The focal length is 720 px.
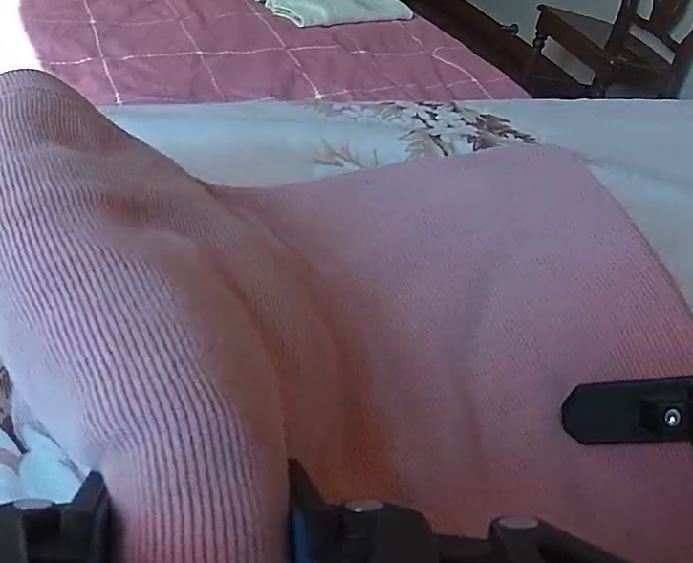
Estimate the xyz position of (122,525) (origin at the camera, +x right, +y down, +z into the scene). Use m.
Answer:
(-0.035, 0.039, 0.105)

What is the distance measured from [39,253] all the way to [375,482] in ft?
0.324

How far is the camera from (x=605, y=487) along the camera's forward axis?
19.4cm

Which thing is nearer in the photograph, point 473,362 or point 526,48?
point 473,362

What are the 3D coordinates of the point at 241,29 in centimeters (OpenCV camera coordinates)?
(-15.9, -41.2, 110.2)

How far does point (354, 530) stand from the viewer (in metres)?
0.104

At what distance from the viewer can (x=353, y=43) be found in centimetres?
116.6

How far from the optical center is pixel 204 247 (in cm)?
17.8

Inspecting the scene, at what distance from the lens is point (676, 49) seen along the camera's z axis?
2230 millimetres

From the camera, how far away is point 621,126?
1.721ft

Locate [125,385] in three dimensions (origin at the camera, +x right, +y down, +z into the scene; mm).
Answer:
(-39, 19, 122)

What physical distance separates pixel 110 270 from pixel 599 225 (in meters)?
0.168

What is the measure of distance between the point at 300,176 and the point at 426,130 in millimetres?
114

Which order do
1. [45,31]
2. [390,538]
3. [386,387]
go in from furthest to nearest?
[45,31], [386,387], [390,538]

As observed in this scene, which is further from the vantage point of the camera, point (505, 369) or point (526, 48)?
point (526, 48)

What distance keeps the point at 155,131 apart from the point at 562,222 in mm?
210

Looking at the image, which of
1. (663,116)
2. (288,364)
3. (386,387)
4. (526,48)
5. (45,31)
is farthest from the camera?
(526,48)

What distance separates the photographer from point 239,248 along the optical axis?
188 millimetres

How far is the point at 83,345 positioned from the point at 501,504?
0.386ft

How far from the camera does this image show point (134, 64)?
0.935 m

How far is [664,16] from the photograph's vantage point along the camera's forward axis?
225.2cm

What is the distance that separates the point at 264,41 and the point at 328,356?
3.238 feet

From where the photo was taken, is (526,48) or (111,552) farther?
(526,48)
